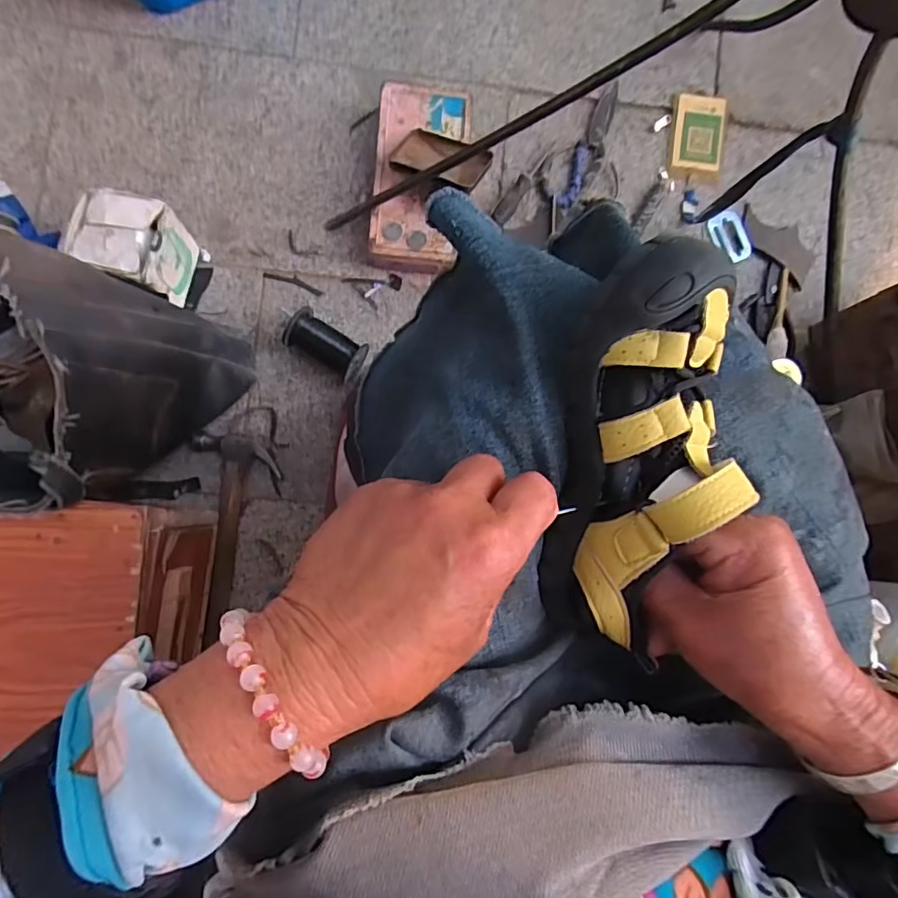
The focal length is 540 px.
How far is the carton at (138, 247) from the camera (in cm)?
64.5
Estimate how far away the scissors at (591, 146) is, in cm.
73.9
